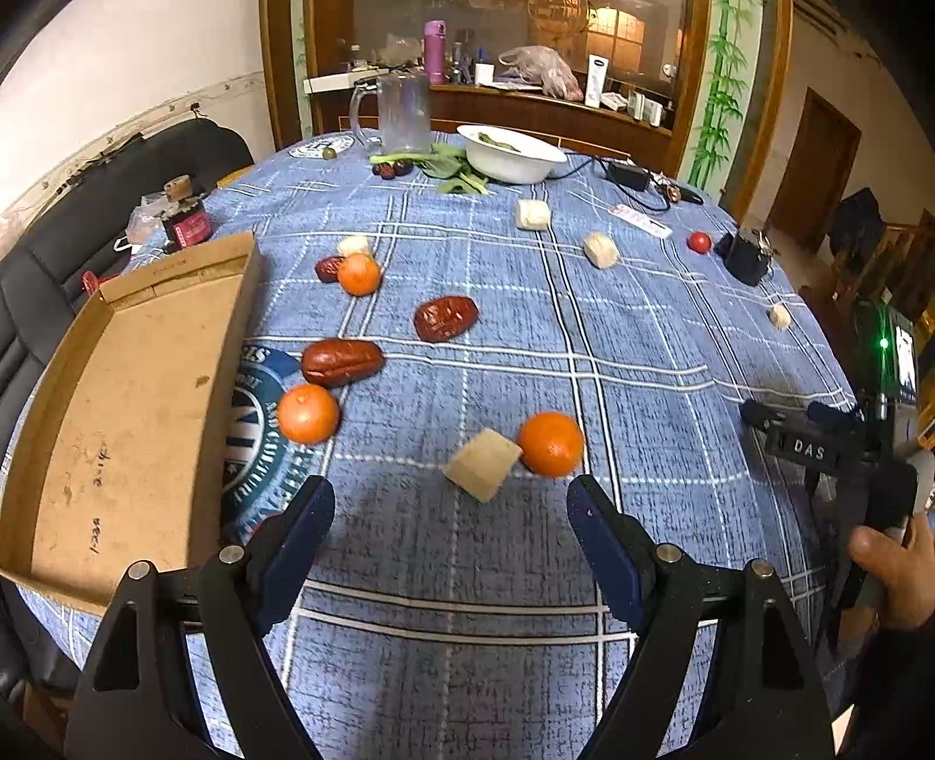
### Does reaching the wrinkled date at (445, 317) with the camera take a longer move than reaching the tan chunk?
Yes

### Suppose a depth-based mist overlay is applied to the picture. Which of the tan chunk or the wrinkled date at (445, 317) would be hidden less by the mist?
The tan chunk

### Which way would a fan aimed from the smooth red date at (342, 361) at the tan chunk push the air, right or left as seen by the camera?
Right

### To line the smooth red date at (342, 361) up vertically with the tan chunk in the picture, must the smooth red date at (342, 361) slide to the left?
No

